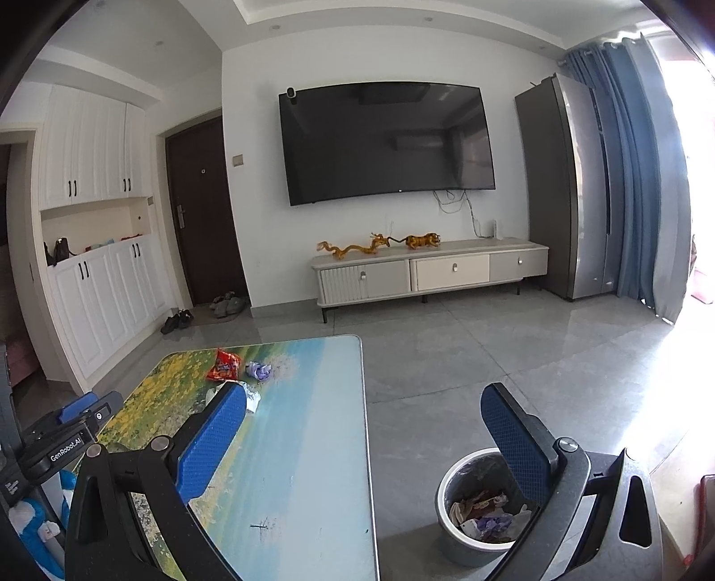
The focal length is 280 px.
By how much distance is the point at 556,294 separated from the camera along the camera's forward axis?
1831 millimetres

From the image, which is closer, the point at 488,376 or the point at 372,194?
the point at 488,376

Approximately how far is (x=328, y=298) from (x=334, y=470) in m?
1.54

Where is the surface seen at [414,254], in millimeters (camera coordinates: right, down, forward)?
(332, -327, 1778)

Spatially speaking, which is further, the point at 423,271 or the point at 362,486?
the point at 423,271

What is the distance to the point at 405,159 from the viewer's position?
174.8 cm

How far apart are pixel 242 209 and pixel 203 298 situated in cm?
134.7

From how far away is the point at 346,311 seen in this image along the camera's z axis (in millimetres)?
2017

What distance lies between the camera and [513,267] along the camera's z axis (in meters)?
1.84

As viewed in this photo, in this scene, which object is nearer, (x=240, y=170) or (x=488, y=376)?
(x=488, y=376)

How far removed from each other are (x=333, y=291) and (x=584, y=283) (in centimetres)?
187.7

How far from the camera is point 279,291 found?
2084mm

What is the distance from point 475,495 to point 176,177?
335.4 centimetres

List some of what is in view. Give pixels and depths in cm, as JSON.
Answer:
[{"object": "red packet", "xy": [225, 364], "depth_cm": 52.6}, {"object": "grey bin", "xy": [447, 483], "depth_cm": 44.3}]

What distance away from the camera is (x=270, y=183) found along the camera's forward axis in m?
1.79

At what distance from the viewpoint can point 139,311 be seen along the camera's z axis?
1901 millimetres

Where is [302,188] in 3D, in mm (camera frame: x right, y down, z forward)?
(-426, -803, 1755)

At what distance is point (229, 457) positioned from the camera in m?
0.33
